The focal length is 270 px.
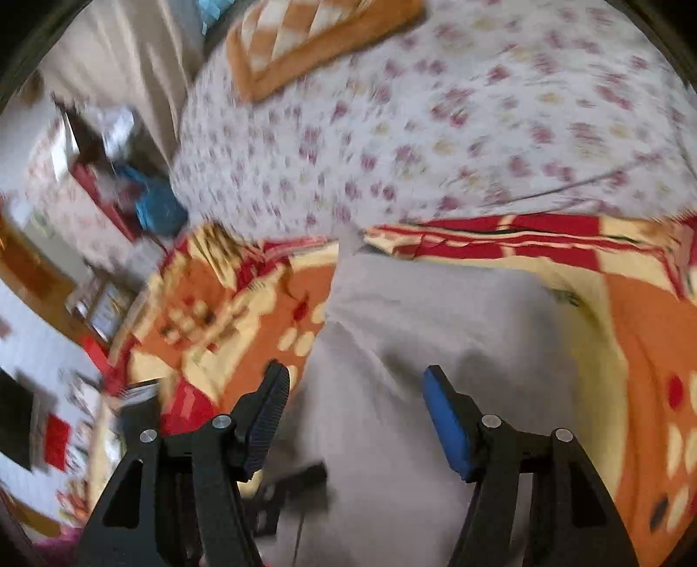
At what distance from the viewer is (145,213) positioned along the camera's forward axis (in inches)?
30.06

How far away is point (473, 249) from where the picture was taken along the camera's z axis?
30.9 cm

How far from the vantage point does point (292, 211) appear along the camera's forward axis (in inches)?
19.15

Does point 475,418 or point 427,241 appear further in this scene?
point 427,241

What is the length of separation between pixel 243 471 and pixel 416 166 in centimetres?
36.6

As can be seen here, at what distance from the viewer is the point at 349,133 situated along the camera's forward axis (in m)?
0.360

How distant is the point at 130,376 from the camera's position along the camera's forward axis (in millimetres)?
456

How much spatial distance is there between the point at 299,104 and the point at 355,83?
11.3 centimetres

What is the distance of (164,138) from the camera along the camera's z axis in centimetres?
62.2

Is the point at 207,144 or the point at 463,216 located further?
the point at 207,144

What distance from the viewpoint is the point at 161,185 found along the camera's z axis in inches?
33.45

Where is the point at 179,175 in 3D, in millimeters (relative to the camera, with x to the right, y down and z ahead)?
(-572, -402, 674)

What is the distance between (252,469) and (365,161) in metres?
0.396

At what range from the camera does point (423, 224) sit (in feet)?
1.211

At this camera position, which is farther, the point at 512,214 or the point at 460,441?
the point at 512,214

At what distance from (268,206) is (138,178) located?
0.823m

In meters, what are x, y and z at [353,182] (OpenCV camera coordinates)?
(0.000, -0.180, 0.389)

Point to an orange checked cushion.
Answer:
(314,39)
